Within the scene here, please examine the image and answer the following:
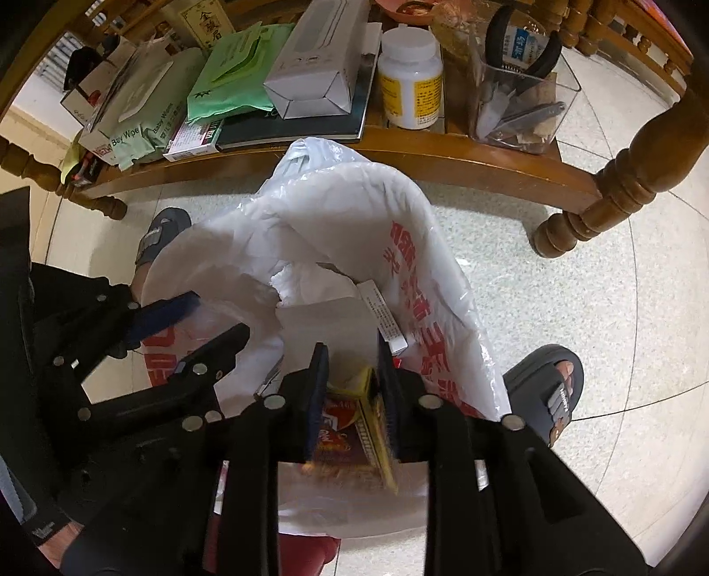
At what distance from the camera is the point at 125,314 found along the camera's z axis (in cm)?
11.4

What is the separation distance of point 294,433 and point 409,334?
0.659 ft

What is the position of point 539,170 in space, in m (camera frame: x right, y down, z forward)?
(0.164, -0.101, 0.185)

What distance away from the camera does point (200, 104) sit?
0.19 metres

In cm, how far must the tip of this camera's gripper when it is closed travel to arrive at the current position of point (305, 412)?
5.8

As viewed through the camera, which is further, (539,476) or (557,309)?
(557,309)

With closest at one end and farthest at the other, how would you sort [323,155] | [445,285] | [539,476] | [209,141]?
[539,476]
[445,285]
[323,155]
[209,141]

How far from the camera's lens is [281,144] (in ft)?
0.73

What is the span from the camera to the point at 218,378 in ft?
0.37

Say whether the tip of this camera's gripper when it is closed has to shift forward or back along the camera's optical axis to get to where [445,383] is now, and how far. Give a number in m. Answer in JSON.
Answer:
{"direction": "forward", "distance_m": 0.041}

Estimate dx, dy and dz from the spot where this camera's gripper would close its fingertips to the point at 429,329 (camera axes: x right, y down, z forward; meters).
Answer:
(0.050, -0.006, 0.050)

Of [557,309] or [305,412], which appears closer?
[305,412]

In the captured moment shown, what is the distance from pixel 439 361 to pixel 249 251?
0.16 meters

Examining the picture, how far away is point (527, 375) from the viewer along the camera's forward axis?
29.6 cm

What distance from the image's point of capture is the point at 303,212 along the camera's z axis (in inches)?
6.97

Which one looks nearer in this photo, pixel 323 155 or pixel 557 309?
pixel 323 155

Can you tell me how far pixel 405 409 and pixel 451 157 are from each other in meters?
0.20

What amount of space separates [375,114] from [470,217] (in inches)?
8.52

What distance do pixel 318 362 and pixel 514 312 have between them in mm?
334

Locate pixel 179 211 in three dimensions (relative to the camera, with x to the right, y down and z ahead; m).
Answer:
(-0.334, -0.140, 0.431)

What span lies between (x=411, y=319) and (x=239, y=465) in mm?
180

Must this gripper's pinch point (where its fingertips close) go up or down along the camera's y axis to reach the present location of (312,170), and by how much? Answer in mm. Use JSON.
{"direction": "up", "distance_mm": 108}

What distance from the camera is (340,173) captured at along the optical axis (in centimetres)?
15.7

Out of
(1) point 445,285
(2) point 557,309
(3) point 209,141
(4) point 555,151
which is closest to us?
(1) point 445,285

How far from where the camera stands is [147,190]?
493 mm

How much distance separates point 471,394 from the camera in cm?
13.7

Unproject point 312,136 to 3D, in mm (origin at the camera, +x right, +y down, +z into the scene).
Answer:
(-36, -127, 208)
